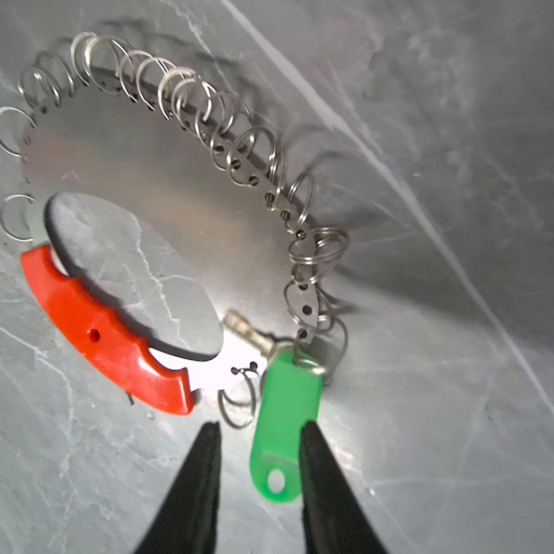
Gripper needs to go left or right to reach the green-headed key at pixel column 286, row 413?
right
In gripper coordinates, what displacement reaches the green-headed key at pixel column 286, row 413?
right 1.3 cm; down 2.5 cm; forward 2.9 cm
